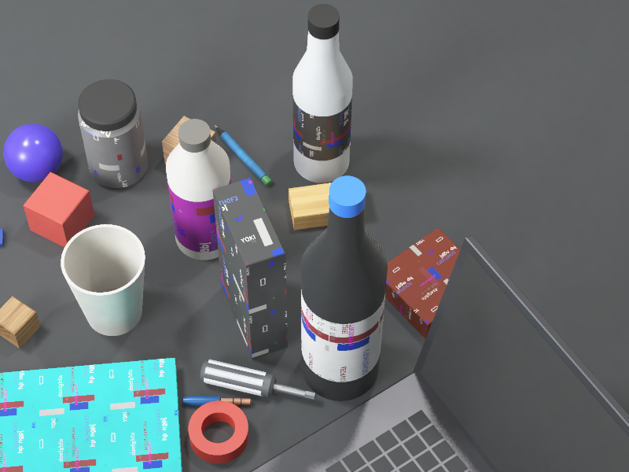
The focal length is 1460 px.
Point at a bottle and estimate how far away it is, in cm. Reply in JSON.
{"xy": [343, 299], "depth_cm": 126.1}
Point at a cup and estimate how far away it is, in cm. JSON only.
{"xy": [106, 271], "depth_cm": 146.0}
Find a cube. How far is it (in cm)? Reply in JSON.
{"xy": [59, 209], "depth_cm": 148.2}
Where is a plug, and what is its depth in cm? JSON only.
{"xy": [207, 399], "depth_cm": 140.9}
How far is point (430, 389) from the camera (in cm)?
140.9
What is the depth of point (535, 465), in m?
1.30
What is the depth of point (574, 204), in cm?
154.7
